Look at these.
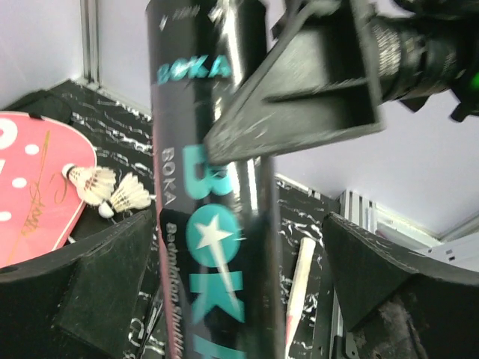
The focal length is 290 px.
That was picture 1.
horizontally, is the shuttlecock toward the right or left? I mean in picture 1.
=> left
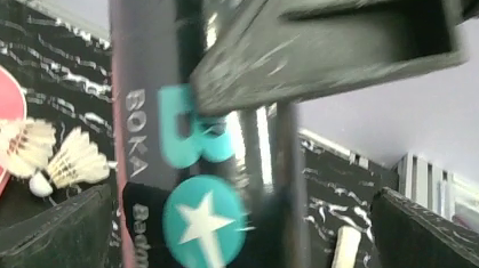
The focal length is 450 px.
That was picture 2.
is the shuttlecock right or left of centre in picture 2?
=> left
